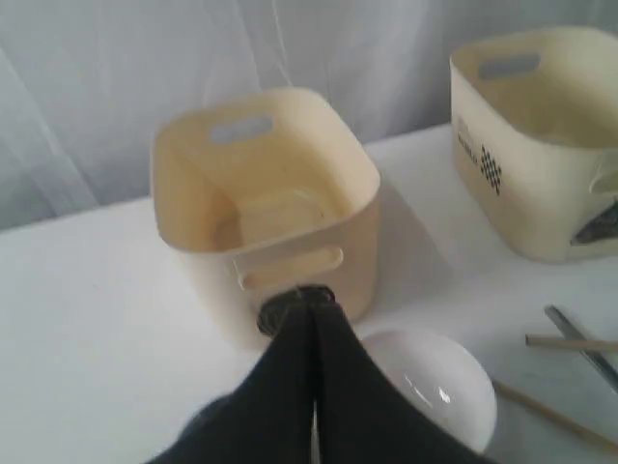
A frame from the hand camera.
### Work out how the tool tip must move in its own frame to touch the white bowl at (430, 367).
Right 96 mm; down 179 mm; forward 212 mm.

